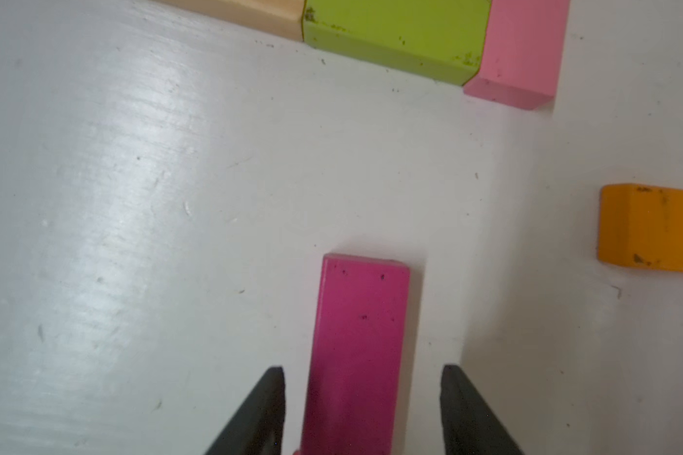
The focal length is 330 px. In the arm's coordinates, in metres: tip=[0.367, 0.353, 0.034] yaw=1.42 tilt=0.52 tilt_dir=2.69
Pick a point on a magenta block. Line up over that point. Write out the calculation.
Magenta block: at (355, 320)
Where the gripper would land: (353, 373)
Offset right in the image ≈ 0.001 m
Offset up in the image ≈ 0.015 m
Image right, in the arm's axes = (cos(yaw), sin(yaw)) = (cos(1.42), sin(1.42)) = (0.150, 0.989)
Image up, in the arm's axes = (-sin(yaw), cos(yaw)) = (-0.989, 0.150)
Move = offset right · image right + offset up · image up = 0.001 · (0.150, 0.989) + 0.015 · (-0.989, 0.150) = (-0.015, 0.003) m
Goal = tip + move = (0.367, 0.353) + (-0.015, 0.003) = (0.352, 0.356) m
Length of the move = √((-0.015)² + 0.003²) = 0.015 m
Lined up already (within 0.02 m)? 0.015 < 0.02, so yes
